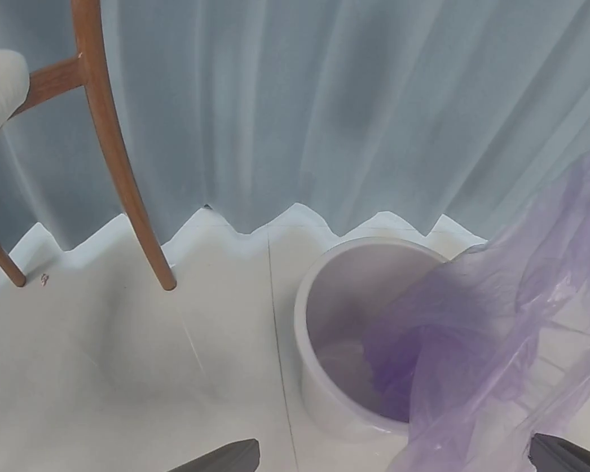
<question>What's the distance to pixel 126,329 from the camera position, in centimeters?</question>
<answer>48.1 centimeters</answer>
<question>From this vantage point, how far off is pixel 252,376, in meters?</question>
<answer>0.440 meters</answer>
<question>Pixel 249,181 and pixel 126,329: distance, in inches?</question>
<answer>12.9 inches</answer>
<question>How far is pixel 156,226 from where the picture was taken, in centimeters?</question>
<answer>53.8 centimeters</answer>
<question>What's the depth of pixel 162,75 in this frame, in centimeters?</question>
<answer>41.5 centimeters</answer>
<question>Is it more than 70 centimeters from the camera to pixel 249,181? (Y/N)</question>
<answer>N</answer>
